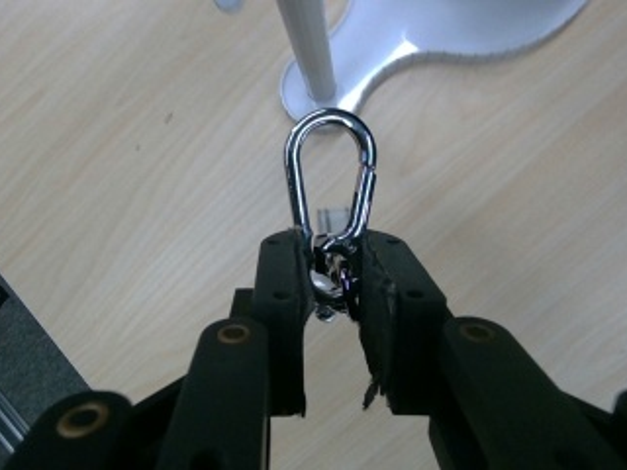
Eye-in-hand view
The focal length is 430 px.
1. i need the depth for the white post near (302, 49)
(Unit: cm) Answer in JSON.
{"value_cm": 21.6}
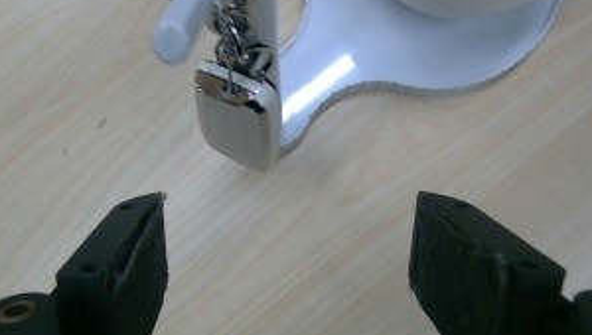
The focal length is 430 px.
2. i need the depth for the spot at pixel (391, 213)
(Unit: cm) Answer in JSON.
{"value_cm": 28.9}
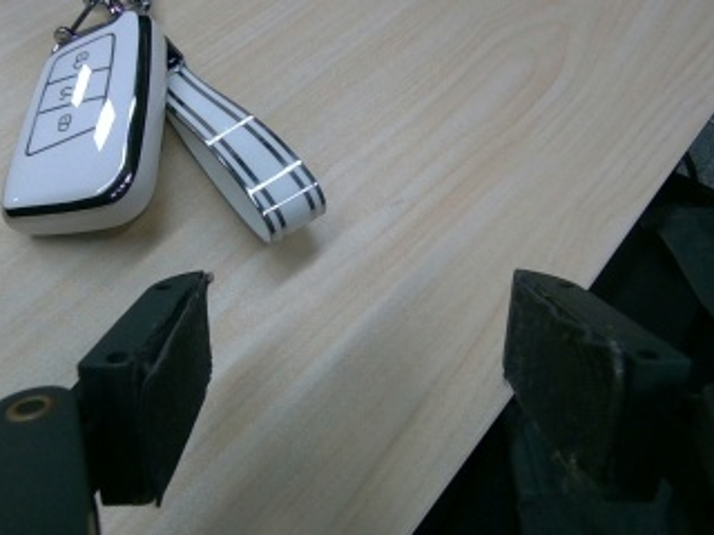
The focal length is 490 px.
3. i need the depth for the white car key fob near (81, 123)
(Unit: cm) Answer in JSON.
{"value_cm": 12.0}
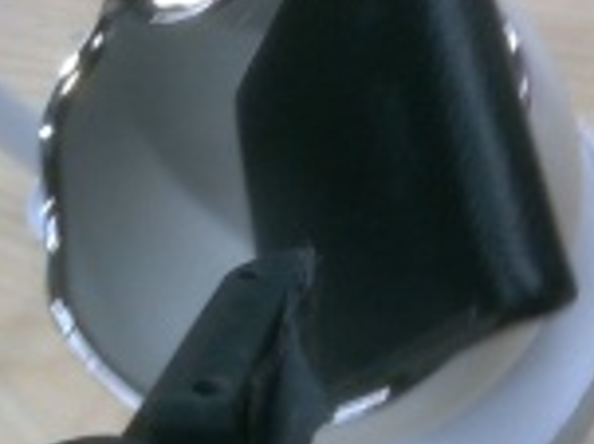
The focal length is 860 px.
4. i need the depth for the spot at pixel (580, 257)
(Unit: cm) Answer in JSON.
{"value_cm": 23.4}
